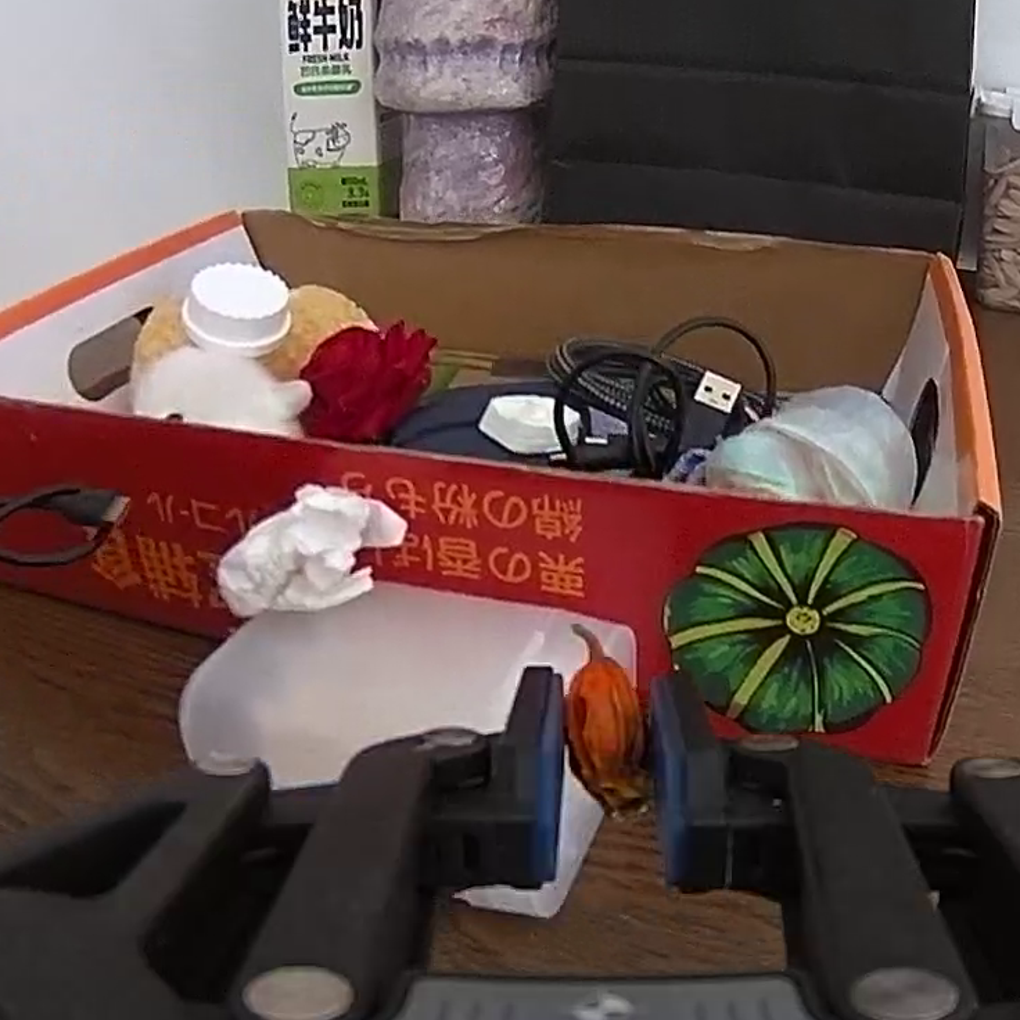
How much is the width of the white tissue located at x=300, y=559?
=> about 1.0 inches
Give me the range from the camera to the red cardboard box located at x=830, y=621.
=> about 8.8 inches
